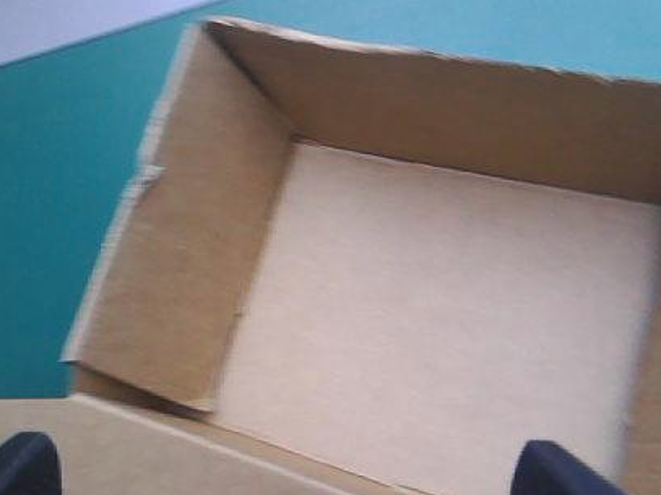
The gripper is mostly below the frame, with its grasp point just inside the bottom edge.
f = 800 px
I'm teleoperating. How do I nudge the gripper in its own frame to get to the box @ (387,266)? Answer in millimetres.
right 59 mm / down 75 mm / forward 313 mm

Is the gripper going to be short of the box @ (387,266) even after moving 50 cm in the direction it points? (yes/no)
no

